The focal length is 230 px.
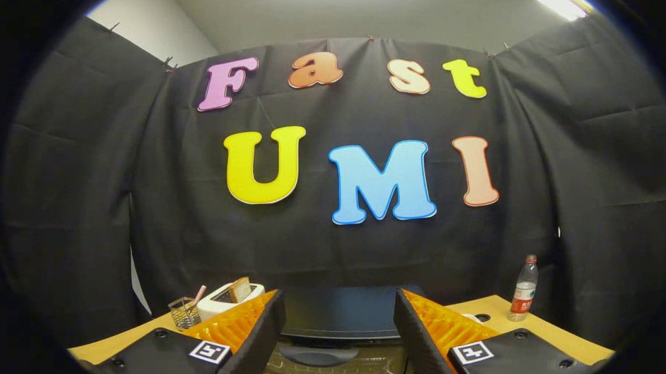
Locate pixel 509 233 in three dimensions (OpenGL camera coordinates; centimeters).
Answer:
(67.0, -19.0, -69.5)

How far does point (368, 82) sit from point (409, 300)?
96.6 cm

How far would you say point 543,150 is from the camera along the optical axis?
2.105ft

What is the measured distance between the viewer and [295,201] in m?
0.779

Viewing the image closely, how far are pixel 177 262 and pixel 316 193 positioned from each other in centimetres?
64.0

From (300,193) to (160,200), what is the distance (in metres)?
0.600

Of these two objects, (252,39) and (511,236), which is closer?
(511,236)

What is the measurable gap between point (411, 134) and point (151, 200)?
3.585ft

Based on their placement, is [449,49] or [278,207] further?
[449,49]

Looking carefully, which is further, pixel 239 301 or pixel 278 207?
pixel 278 207

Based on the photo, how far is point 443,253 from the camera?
27.75 inches

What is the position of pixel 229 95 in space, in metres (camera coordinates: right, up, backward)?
(-0.467, 0.479, -0.916)

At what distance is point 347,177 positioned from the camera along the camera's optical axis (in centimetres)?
78.7

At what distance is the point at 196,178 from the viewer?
816mm

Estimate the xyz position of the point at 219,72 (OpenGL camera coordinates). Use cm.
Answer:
(-58.2, 68.2, -96.1)

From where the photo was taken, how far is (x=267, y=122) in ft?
2.822

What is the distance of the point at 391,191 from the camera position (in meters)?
0.765

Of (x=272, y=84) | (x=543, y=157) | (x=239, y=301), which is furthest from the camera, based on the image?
(x=272, y=84)

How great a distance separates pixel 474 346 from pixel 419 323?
0.119 feet

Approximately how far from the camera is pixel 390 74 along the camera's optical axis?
0.897 meters

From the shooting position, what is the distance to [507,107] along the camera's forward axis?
2.636 ft

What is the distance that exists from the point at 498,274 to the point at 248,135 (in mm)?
1147

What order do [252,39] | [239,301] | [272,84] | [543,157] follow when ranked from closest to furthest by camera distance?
[239,301] → [543,157] → [272,84] → [252,39]
